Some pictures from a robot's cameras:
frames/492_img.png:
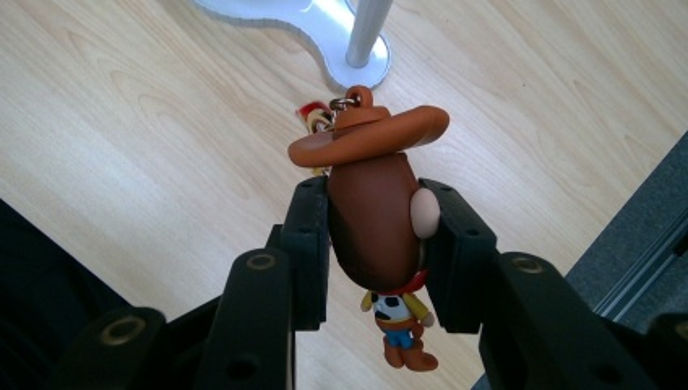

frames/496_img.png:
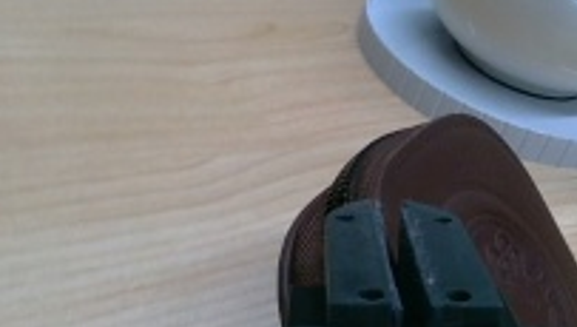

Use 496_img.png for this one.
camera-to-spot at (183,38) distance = 294 mm
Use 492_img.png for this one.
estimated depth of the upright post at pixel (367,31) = 234 mm
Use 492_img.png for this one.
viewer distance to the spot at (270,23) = 305 mm
